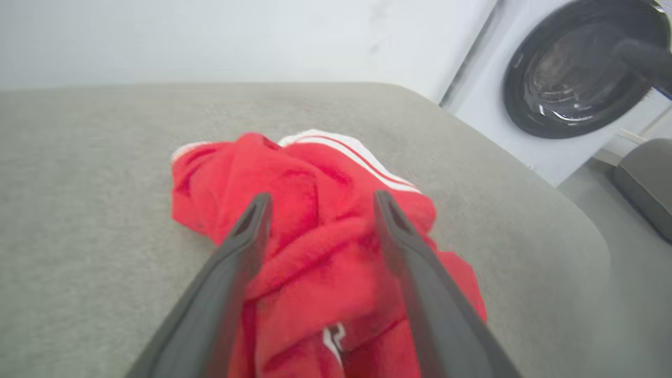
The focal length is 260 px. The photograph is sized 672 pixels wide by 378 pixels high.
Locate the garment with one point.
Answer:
[315,247]

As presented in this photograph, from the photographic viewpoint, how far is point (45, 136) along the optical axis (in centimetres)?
18.0

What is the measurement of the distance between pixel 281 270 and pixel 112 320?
0.304 feet

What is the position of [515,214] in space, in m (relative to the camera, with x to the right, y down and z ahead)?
(0.212, 0.040, 0.294)

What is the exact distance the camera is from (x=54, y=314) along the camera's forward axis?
4.41 inches

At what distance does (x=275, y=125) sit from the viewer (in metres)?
0.266

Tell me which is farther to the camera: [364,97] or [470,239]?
[364,97]

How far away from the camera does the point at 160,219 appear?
16.0 cm

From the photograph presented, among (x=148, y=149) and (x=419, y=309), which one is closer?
(x=419, y=309)

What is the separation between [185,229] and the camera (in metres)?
0.161

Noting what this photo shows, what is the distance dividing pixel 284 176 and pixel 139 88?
9.02 inches

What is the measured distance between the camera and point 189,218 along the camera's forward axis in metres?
0.160

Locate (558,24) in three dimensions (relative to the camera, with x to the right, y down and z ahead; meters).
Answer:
(0.585, -0.404, 0.633)

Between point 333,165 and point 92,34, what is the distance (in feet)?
1.641

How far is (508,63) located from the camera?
726mm

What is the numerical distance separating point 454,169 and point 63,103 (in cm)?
40.0

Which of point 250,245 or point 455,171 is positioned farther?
point 455,171

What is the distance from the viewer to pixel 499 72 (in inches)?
28.81
